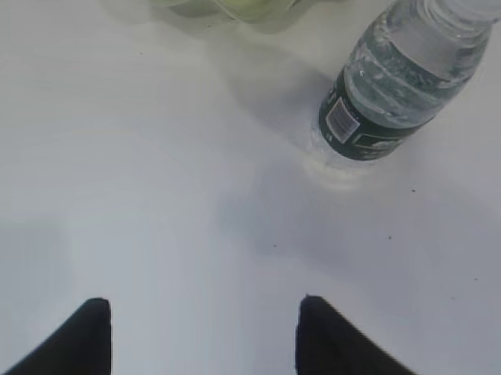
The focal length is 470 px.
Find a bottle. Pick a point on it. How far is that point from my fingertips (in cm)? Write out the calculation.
Where the fingertips would meet: pixel (203, 331), depth ≈ 12.0 cm
Bottle: pixel (419, 55), depth ≈ 22.6 cm
Forward = object depth - fingertip depth = 22.6 - 12.0 = 10.6 cm
Right of the fingertips ≈ 10.4 cm
Down from the fingertips ≈ -10.4 cm
Distance = √(forward² + right² + down²) = √(10.6² + 10.4² + (-10.4)²) = 18.1 cm
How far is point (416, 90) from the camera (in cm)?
24.1
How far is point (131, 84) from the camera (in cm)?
36.3
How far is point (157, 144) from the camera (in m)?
0.351
